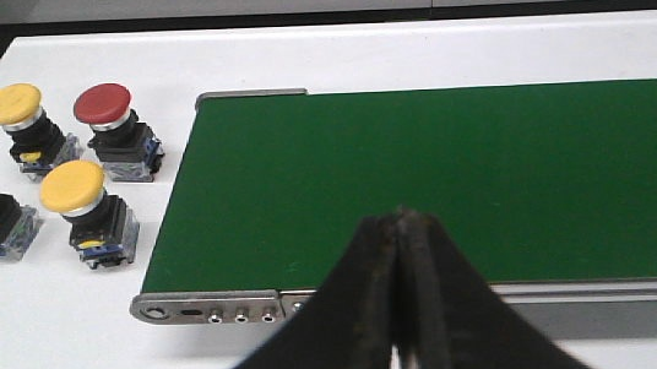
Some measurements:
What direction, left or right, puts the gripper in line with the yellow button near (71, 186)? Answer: left
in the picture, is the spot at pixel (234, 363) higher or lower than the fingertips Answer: lower
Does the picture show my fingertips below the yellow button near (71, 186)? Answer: yes
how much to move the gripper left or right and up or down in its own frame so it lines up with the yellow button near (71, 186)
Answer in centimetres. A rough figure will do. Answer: left: 19; down: 10
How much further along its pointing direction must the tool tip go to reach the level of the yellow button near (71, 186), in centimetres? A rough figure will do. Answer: 24
